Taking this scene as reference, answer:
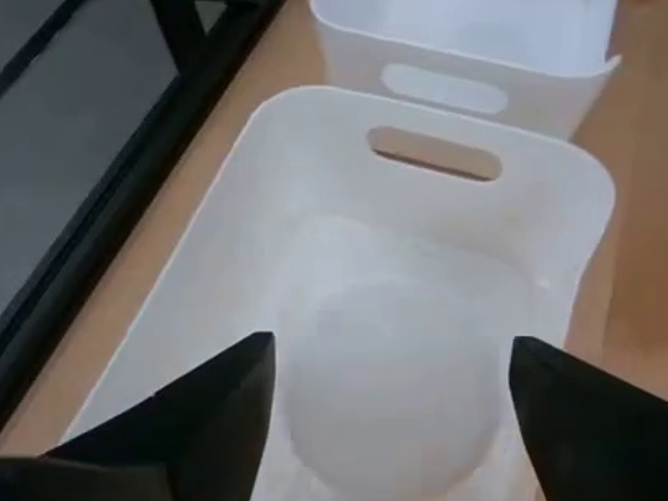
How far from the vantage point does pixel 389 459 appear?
216mm

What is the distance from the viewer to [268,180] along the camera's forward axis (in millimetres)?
235

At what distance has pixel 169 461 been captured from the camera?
0.060 meters

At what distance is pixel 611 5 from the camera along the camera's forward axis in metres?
0.262

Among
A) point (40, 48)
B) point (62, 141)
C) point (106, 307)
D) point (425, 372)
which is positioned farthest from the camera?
point (40, 48)

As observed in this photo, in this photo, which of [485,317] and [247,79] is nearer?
[485,317]

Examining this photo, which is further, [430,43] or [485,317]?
[430,43]

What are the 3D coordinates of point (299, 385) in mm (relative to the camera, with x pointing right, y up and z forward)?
(-15, -61, 235)

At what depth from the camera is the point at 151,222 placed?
28.7 cm

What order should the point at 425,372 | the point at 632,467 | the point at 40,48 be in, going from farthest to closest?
the point at 40,48 → the point at 425,372 → the point at 632,467

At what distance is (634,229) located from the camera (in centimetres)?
26.4

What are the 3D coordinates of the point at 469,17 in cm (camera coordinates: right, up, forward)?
(8.9, 15.2, 34.7)

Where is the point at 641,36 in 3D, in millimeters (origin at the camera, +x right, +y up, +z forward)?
(197, 137, 336)

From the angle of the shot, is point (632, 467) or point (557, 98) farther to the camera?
point (557, 98)

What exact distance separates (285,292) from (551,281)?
12.2 centimetres

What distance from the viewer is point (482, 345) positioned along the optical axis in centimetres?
23.6

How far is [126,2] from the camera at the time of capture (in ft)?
5.821

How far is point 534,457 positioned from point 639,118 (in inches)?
10.88

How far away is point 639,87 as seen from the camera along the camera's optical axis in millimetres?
314

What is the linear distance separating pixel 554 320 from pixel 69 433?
175mm

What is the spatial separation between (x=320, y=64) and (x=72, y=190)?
1.229 metres

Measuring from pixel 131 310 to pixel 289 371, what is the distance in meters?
0.086

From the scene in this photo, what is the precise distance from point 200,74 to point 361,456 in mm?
237
